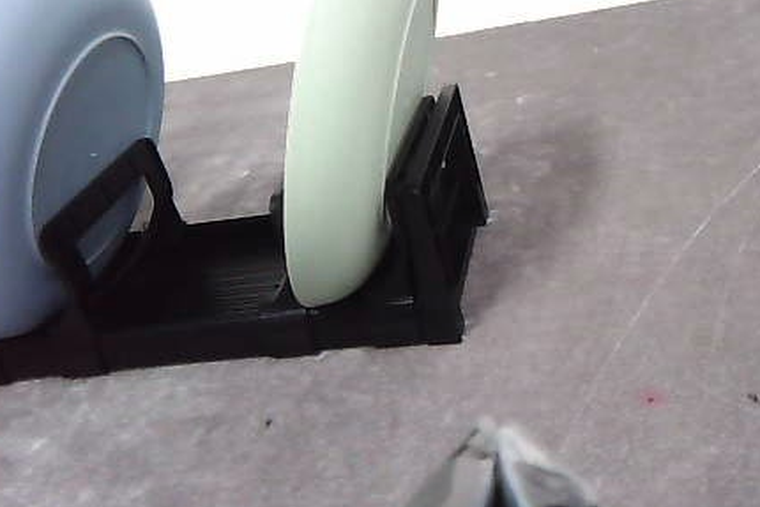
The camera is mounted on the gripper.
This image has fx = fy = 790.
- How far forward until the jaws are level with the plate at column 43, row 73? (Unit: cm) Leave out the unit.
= 21.4
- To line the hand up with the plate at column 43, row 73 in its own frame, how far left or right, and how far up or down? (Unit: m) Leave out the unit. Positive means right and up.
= [-0.180, 0.039]
